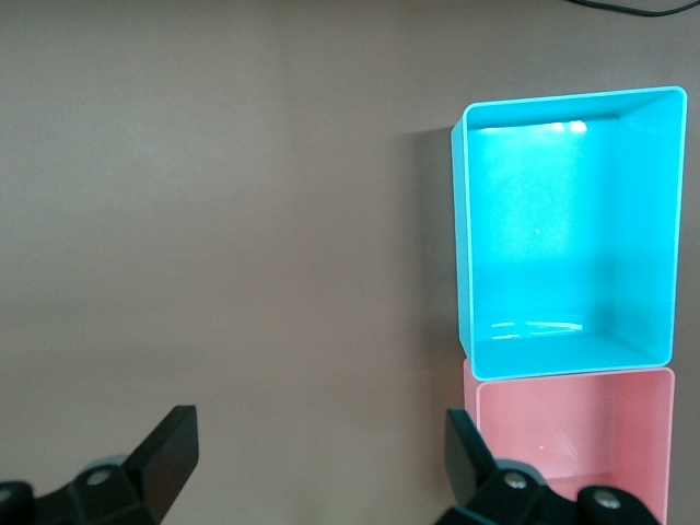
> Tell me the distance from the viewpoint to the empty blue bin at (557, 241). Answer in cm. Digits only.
57.6
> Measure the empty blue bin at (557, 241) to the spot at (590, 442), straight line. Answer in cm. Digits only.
31.2
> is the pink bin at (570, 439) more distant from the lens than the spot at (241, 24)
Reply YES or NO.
YES
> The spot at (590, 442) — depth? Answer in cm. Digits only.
62.8
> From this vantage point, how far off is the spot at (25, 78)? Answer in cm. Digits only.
54.0
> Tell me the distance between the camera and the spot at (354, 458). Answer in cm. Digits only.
63.3
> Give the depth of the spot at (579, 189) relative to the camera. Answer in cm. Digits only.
56.4
